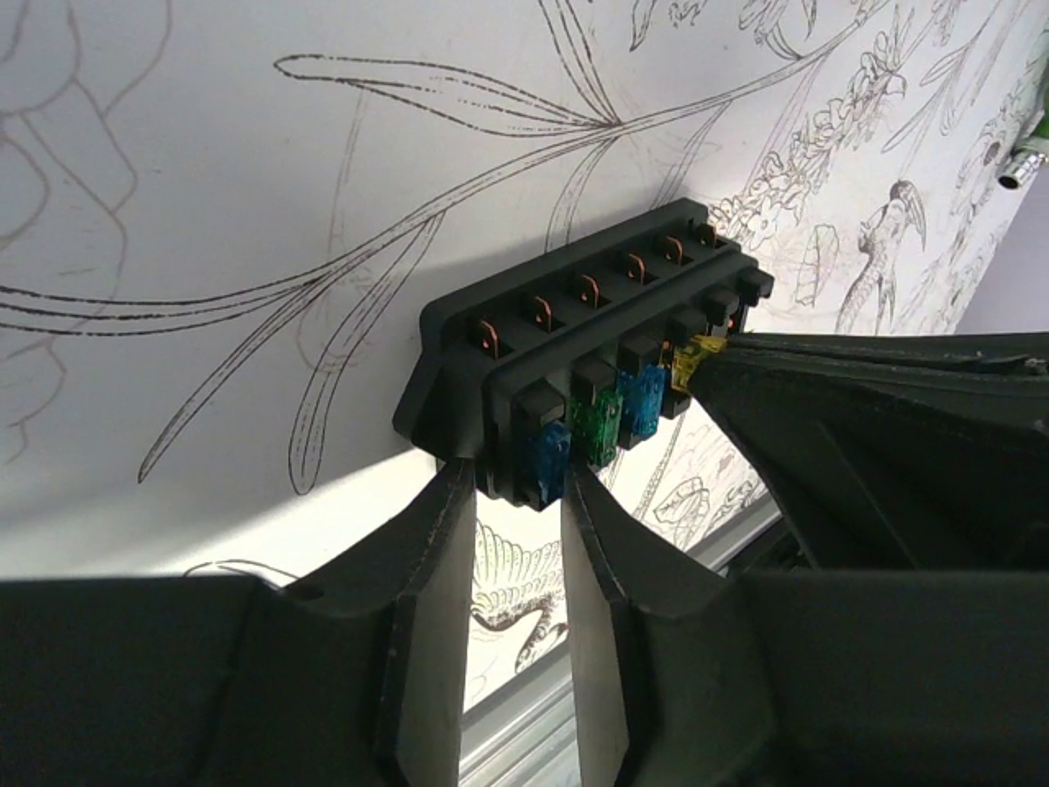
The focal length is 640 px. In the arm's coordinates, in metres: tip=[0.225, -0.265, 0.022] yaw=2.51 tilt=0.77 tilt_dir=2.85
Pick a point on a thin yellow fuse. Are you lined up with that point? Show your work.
Thin yellow fuse: pixel (690, 353)
Where the gripper would land if it went straight down: (498, 473)
Error right in the picture ≈ 0.049 m
Error up in the picture ≈ 0.018 m
Picture right, in the arm's axes = (cos(yaw), sin(yaw)) = (cos(2.51), sin(2.51)) = (-0.807, 0.590)
Picture up, in the arm's axes = (-sin(yaw), cos(yaw)) = (-0.590, -0.807)
Move = error right * picture right + error up * picture up = 0.049 * (-0.807, 0.590) + 0.018 * (-0.590, -0.807) = (-0.050, 0.014) m
New position = tip + move = (0.225, -0.265) + (-0.050, 0.014) = (0.175, -0.251) m
Length of the move = sqrt((-0.050)^2 + 0.014^2) = 0.052 m
Lined up (within 0.02 m)? 0.052 >= 0.02, so no
